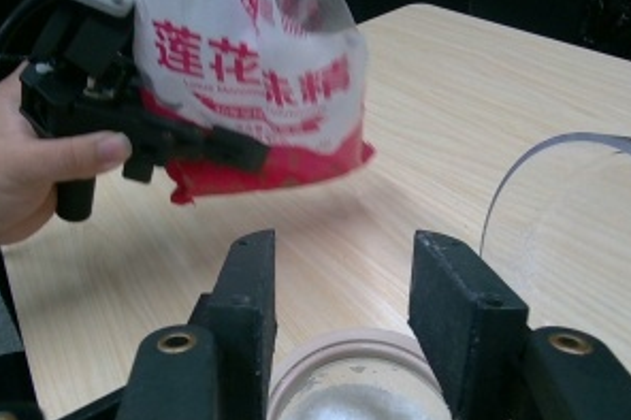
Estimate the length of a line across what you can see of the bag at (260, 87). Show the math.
Physical size ≈ 12.4 cm
Edge pixels: (144, 94), (363, 81)
Size in pixels = √((363 - 144)² + (94 - 81)²) = 219 px
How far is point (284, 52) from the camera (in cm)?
23.8
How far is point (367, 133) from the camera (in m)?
0.434
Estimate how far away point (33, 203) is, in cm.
26.8
